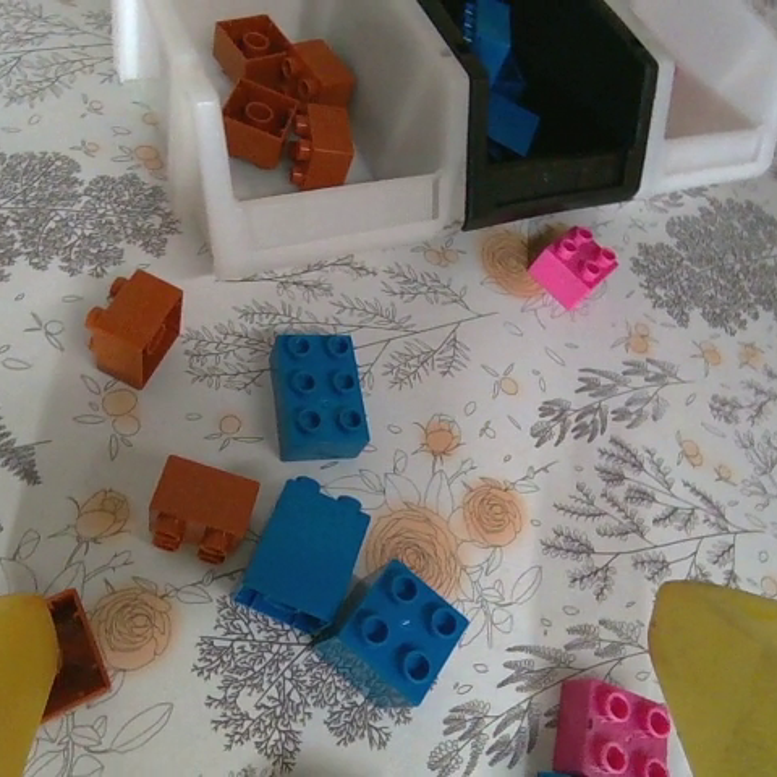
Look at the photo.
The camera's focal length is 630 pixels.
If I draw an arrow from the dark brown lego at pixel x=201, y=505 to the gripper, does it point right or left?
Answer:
right
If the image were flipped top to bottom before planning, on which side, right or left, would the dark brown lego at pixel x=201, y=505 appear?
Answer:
left
